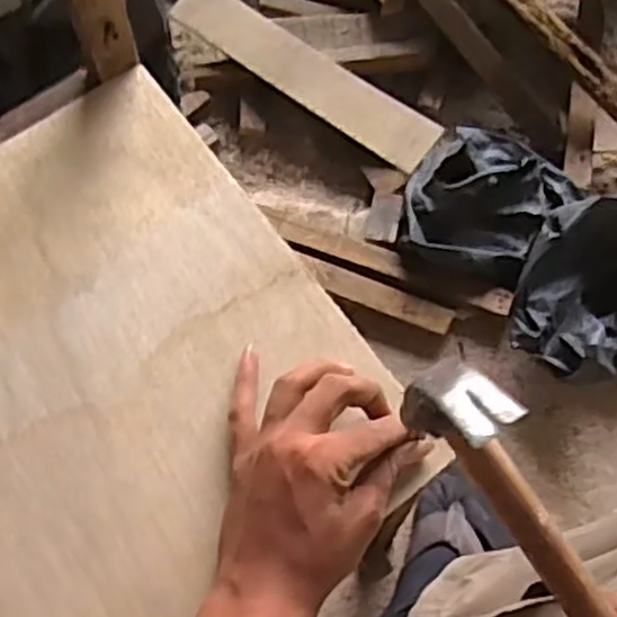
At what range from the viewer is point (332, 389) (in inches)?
16.71

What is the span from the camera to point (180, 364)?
1.558ft

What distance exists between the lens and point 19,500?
45.0 centimetres

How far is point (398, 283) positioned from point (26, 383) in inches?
16.97

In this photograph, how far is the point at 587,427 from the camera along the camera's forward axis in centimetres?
79.5

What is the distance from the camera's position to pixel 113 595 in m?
0.43

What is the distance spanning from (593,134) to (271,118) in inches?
14.08

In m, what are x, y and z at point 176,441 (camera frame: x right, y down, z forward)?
(-0.075, 0.076, 0.458)

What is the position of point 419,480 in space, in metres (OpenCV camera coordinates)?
(0.063, 0.097, 0.451)

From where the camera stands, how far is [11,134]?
1.773 feet

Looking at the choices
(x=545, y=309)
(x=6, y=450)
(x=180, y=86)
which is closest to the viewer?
(x=6, y=450)

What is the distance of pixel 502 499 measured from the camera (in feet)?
1.17

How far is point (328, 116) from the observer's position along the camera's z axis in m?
0.89

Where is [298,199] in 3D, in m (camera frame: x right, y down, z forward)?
(-0.010, -0.118, 0.893)

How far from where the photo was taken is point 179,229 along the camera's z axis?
509mm

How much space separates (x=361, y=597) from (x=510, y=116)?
545mm

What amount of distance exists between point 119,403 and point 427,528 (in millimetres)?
334

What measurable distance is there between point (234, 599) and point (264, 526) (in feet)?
0.12

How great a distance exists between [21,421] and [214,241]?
0.16 metres

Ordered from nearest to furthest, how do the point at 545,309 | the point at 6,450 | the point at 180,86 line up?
the point at 6,450 < the point at 545,309 < the point at 180,86

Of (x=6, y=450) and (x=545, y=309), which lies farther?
(x=545, y=309)
